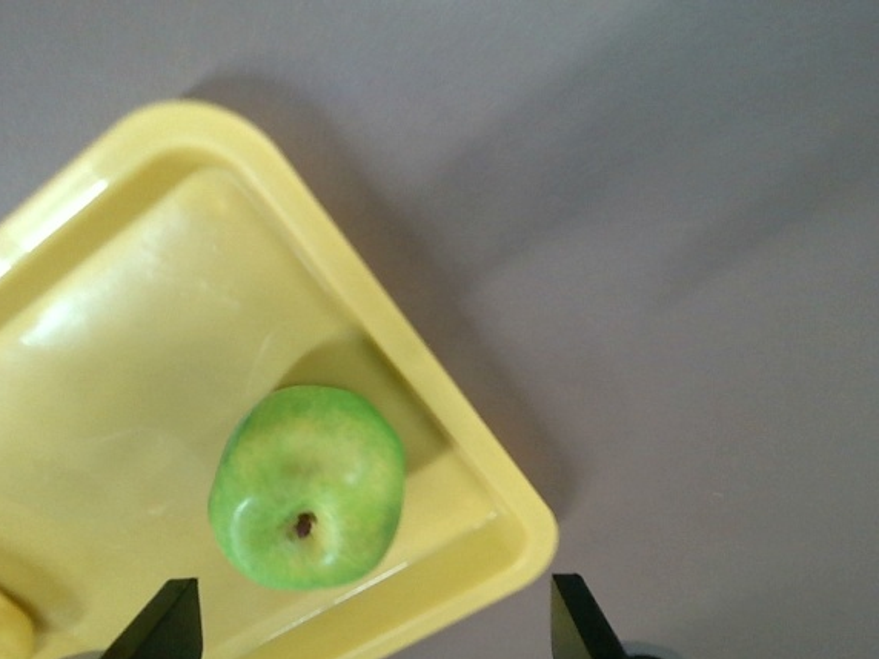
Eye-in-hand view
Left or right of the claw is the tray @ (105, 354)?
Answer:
left
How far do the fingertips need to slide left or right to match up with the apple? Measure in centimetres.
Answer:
2.7 centimeters left
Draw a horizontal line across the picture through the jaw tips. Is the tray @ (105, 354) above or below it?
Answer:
above
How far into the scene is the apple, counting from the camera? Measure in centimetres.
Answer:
21.5 centimeters
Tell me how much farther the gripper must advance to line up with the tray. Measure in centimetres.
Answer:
10.0 centimeters
